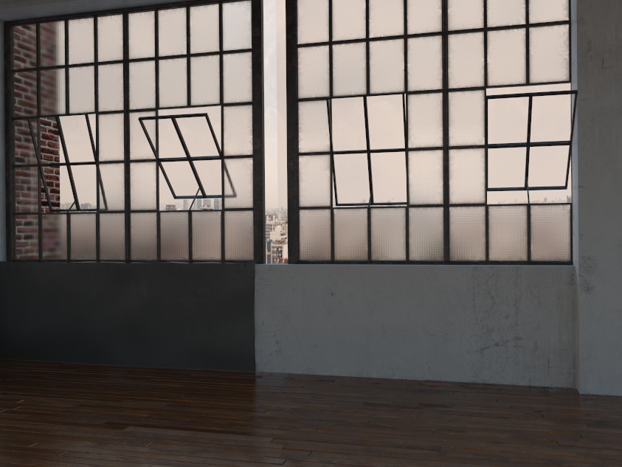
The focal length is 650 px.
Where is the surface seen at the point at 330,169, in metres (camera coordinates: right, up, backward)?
(0.16, 0.53, -5.37)

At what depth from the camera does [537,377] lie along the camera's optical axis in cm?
484

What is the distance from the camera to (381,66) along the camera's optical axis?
5.28 metres

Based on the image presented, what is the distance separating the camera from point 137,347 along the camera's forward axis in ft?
18.6

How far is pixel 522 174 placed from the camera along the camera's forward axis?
520 centimetres

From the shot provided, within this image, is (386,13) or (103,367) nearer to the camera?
(386,13)

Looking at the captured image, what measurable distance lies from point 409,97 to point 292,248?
5.08ft

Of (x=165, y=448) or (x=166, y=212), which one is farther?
(x=166, y=212)

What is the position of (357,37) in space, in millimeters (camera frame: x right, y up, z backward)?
(377, 1588, -5321)

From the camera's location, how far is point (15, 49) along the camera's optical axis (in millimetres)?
6160

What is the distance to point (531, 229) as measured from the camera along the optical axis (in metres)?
4.99

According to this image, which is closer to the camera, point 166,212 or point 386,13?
point 386,13

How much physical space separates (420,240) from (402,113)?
39.9 inches

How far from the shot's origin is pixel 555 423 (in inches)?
154

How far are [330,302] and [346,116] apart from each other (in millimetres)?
1495

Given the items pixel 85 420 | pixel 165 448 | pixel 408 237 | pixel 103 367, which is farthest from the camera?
pixel 103 367

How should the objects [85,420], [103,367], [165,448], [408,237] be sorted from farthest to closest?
[103,367] → [408,237] → [85,420] → [165,448]

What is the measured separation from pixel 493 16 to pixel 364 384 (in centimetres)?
298

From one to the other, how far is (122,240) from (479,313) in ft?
10.4

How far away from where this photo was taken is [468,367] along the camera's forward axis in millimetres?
4969

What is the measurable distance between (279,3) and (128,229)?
30.3m

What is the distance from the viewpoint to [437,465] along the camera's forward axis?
10.5ft

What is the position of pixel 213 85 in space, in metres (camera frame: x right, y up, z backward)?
(-0.84, 1.28, -5.65)
